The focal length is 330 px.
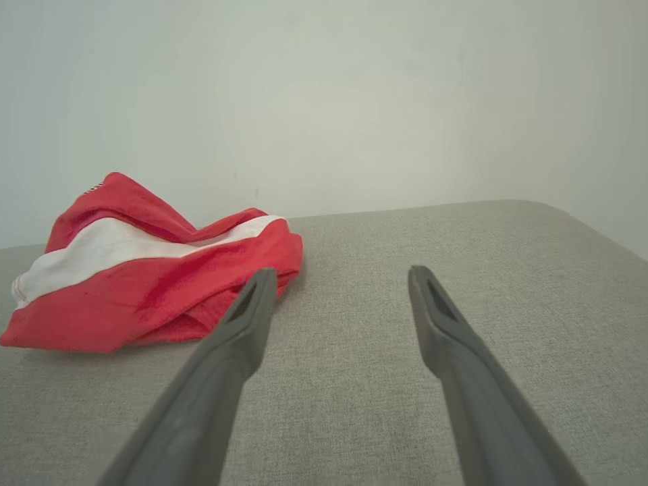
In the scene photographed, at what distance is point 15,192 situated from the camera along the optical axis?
0.677 metres

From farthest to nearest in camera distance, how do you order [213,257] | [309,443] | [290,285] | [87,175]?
[87,175] > [290,285] > [213,257] > [309,443]

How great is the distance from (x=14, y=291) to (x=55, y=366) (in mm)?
68

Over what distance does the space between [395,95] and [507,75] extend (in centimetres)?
19.8

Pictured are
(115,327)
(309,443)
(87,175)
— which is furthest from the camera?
(87,175)

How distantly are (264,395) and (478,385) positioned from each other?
181mm

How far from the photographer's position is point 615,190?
62.7cm

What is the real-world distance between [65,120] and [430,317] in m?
0.758

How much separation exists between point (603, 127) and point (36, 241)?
1144mm

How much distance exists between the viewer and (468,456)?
0.061 metres

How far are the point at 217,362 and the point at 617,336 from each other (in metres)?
0.287

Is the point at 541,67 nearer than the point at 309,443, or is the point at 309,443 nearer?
the point at 309,443

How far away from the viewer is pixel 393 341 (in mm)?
242

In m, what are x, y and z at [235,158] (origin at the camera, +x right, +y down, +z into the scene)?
(-0.159, -0.153, 0.638)

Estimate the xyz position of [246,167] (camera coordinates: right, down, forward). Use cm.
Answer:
(-14.2, -13.9, 64.4)

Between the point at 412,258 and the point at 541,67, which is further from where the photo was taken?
the point at 541,67

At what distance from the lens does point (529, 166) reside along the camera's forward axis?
2.027 ft

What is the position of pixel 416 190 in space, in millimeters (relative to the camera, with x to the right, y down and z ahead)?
(182, -104, 647)

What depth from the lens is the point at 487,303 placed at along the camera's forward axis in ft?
0.879

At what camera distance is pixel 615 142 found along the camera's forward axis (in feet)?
1.943

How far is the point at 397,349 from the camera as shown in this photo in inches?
9.25

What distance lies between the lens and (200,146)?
63.2 cm

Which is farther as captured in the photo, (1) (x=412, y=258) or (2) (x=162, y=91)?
(2) (x=162, y=91)
